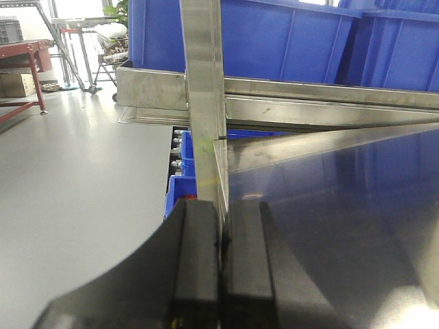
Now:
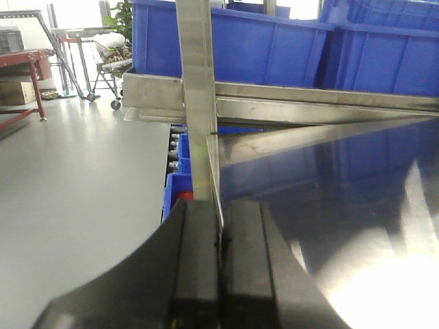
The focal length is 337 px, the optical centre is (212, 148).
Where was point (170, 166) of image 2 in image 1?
[172, 165]
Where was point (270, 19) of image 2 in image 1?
[288, 4]
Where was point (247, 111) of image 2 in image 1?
[261, 112]
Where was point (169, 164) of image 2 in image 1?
[172, 163]
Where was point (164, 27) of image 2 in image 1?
[164, 13]
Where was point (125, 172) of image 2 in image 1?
[126, 168]
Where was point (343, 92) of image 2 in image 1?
[372, 89]
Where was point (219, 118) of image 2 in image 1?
[228, 120]
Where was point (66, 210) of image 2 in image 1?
[65, 209]
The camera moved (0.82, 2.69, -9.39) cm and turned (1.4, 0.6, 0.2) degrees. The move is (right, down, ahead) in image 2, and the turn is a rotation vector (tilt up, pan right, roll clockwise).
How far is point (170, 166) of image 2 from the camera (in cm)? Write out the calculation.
Same point in image 1: (172, 165)
Lens distortion: small
Without the rotation = (172, 165) rotated by (-1.4, -0.6, -0.2) degrees = (168, 173)
Parallax in y = 173 − 166 = 7 px, too small to triangulate
Depth by eye ≈ 161.8 cm
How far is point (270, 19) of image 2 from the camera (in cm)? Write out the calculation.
Same point in image 1: (288, 4)
Lens distortion: small
Without the rotation = (288, 4) rotated by (-1.4, -0.6, -0.2) degrees = (283, 14)
Parallax in x = 283 − 270 = 13 px
Pixels from centre = 283 − 212 = 71 px
Depth = (focal length × move right − pixels from centre × move ahead) / parallax = (337 × 0.82 − 71 × (-9.39)) / 13 = (276.34 − (-666.69)) / 13 = 943.03 / 13 = 72.5 cm
